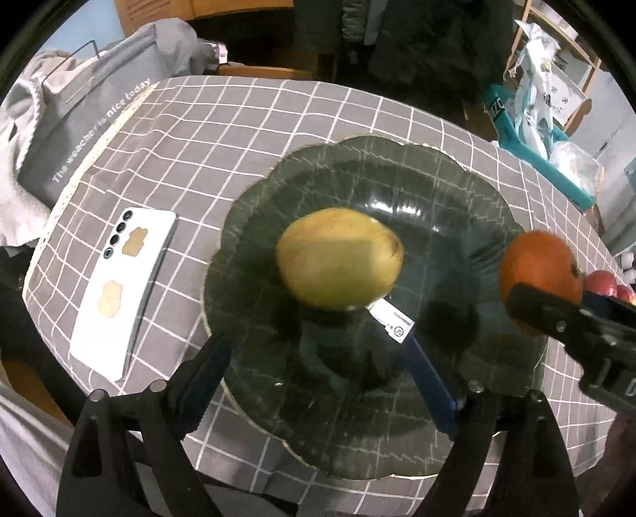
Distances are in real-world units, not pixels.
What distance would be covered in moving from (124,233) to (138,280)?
59 mm

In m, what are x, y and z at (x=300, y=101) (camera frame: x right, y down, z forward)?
(-0.019, -0.196, 0.237)

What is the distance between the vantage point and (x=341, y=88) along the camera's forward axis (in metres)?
0.24

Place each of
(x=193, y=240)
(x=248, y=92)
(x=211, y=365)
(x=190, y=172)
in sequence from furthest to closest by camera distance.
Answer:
(x=248, y=92) → (x=190, y=172) → (x=193, y=240) → (x=211, y=365)

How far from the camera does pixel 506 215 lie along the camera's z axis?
15.3cm

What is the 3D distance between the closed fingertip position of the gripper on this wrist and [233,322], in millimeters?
52

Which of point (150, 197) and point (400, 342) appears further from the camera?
point (150, 197)

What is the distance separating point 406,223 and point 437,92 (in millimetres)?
540

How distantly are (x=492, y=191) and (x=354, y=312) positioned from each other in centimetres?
15.6

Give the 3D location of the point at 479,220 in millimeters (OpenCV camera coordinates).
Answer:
(139, -41, 171)

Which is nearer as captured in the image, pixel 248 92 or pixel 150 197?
pixel 150 197

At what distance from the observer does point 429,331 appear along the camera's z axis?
0.17 meters

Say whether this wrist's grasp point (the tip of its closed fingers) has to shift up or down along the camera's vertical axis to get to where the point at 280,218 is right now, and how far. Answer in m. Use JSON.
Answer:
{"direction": "up", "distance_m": 0.070}

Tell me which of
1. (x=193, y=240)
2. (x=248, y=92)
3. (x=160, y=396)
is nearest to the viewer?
(x=160, y=396)

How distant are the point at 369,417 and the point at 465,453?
0.12 metres

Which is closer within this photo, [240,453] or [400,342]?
[240,453]

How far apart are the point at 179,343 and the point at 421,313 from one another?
0.611 ft

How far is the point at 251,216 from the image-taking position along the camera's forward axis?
0.521 ft

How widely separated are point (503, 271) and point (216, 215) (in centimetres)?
22.2

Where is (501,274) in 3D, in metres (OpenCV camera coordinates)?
(0.102, 0.003, 0.106)

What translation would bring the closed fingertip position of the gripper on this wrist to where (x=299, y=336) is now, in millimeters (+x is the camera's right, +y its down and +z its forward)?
(-12, 12, 34)

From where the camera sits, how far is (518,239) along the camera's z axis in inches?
4.00

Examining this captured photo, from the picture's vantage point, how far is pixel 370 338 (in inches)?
6.60

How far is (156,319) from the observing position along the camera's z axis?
0.16 metres

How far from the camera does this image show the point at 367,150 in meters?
0.18

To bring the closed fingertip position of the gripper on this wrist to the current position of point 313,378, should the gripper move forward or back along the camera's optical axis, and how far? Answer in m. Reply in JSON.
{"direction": "forward", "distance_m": 0.023}

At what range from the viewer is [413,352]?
0.10m
